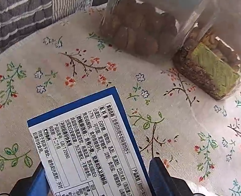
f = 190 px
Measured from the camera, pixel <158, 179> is 9.5 cm away.
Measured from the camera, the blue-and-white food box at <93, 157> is 9.9 cm away.
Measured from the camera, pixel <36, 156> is 14.2 cm away.
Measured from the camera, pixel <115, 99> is 10.9 cm away.
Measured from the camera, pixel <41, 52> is 18.3 cm away.
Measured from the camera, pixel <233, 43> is 18.0 cm away.
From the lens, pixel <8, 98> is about 15.5 cm away.
